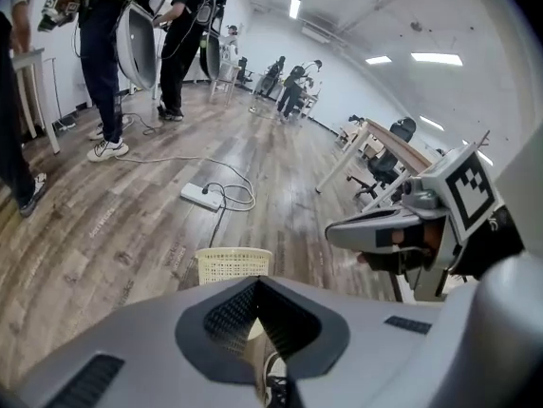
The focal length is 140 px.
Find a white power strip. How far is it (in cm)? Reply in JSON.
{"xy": [212, 201], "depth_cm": 74.2}
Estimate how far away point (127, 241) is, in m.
0.472
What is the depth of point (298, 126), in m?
3.022
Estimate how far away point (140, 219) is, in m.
0.550
